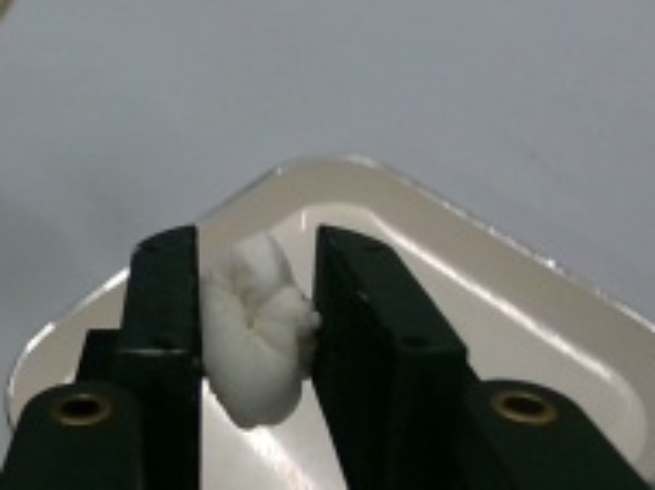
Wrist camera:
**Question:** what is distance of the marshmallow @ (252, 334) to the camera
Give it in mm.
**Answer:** 94 millimetres from the camera.

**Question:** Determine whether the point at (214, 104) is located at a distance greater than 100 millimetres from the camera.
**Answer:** Yes.

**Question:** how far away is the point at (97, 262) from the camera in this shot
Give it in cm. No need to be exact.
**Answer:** I'd estimate 26 centimetres.

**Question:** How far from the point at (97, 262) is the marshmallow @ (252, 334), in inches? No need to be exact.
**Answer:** Around 7 inches.

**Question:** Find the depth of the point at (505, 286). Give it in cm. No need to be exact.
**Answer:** It's roughly 24 centimetres from the lens.

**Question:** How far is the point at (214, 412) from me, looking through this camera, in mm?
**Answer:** Around 216 millimetres.

